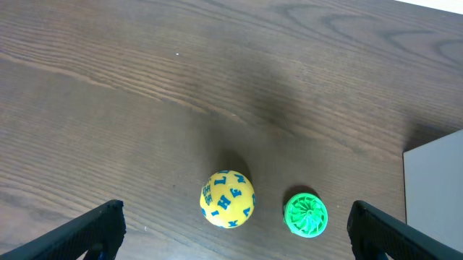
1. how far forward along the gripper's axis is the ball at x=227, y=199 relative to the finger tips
4.8in
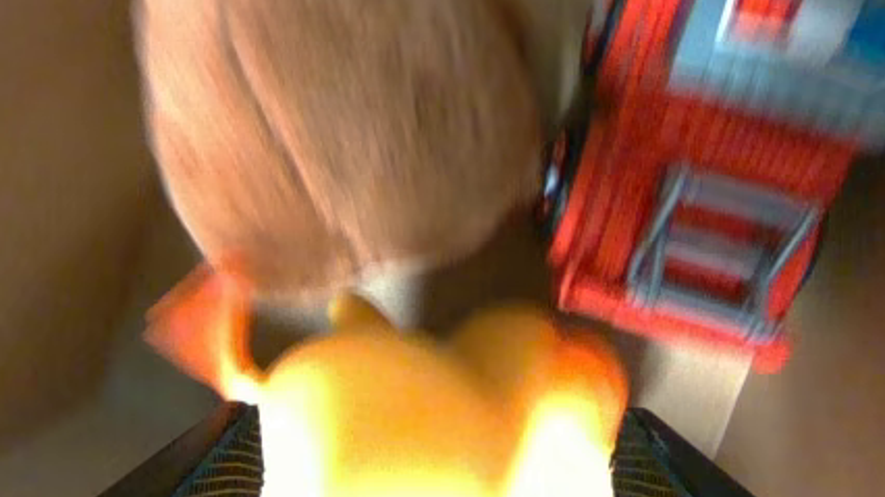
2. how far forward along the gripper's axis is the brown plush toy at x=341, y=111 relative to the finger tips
1.7in
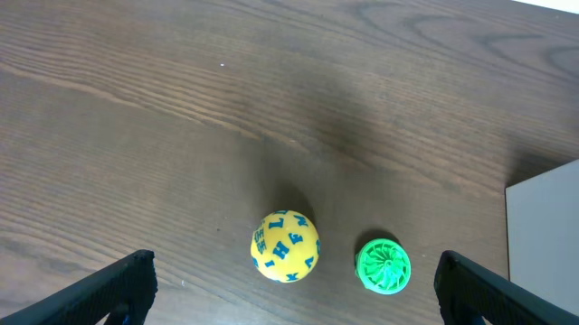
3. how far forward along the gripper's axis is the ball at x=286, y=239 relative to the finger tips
5.0in
